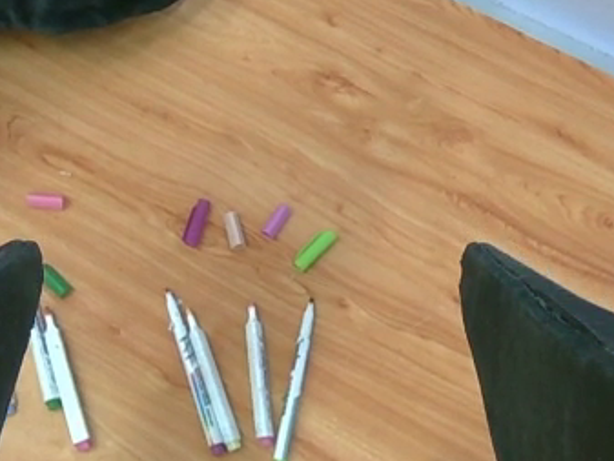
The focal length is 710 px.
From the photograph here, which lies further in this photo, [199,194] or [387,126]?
[387,126]

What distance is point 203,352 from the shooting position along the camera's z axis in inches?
21.92

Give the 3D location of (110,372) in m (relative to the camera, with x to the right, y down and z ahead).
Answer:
(-0.152, 0.109, 0.552)

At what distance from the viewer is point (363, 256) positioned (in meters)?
0.607

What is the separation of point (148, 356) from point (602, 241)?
1.321 ft

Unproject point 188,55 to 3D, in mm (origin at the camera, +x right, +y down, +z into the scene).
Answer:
(-112, -164, 653)

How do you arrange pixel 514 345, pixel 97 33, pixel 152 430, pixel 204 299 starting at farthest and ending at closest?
pixel 97 33 > pixel 204 299 > pixel 152 430 > pixel 514 345

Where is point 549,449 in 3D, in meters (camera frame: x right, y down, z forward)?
(0.035, 0.032, 0.108)

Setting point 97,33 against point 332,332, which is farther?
point 97,33

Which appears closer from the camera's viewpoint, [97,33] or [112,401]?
[112,401]

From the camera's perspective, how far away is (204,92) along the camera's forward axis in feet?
2.104

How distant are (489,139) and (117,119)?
0.341 meters

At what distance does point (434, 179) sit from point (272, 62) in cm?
18.6

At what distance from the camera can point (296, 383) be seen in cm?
55.9

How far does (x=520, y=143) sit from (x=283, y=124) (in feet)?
0.726

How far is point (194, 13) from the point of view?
0.668 meters

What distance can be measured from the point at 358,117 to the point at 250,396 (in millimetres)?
265

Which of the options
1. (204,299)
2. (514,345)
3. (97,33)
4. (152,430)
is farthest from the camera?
(97,33)

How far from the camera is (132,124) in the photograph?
2.041 feet

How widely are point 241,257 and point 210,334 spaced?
2.68 inches

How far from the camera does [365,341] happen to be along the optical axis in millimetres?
584

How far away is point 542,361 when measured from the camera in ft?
0.359

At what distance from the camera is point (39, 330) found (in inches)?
21.52
